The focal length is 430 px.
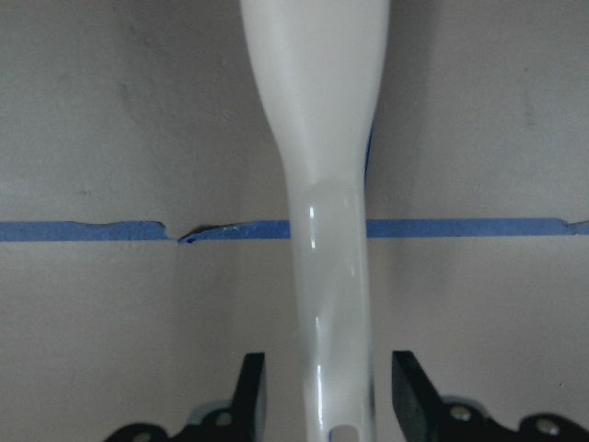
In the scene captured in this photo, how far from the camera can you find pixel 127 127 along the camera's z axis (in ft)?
0.548

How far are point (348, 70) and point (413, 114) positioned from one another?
0.229 ft

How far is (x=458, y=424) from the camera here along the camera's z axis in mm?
107

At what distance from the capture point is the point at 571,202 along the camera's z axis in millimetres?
202

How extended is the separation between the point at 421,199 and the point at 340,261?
8.4 cm

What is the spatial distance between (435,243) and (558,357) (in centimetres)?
12.5

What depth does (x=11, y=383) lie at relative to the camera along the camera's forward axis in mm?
227

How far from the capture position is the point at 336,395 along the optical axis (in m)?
0.134

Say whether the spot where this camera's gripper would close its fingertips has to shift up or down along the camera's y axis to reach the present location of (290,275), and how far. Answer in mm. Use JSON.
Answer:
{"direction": "up", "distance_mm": 32}

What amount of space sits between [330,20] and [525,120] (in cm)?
11.4

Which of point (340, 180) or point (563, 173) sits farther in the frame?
point (563, 173)

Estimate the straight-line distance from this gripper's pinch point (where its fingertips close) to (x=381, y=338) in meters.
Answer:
0.082

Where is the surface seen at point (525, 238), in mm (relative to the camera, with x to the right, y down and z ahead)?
(113, 8, 210)

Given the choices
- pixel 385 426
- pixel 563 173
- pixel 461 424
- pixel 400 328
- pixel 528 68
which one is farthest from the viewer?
pixel 385 426

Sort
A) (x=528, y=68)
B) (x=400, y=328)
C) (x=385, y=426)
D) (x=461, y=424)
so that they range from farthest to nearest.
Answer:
1. (x=385, y=426)
2. (x=400, y=328)
3. (x=528, y=68)
4. (x=461, y=424)

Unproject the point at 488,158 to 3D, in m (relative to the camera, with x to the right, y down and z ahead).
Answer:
(0.084, -0.028, 0.187)

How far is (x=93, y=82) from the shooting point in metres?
0.158

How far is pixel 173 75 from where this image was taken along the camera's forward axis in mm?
159

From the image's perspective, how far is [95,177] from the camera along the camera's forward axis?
17.6 cm

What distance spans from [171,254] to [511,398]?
0.750ft

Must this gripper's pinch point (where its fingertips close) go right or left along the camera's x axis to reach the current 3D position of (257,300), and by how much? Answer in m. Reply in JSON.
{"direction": "left", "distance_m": 0.031}

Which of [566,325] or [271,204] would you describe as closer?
[271,204]

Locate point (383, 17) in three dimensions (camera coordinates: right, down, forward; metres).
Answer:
(0.023, -0.053, 0.111)

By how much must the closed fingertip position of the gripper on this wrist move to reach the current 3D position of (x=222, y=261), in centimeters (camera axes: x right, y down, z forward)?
(-4.7, -4.0, 4.1)

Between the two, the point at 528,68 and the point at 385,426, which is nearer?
the point at 528,68

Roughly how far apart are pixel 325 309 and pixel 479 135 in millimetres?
108

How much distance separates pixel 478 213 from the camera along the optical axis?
7.89 inches
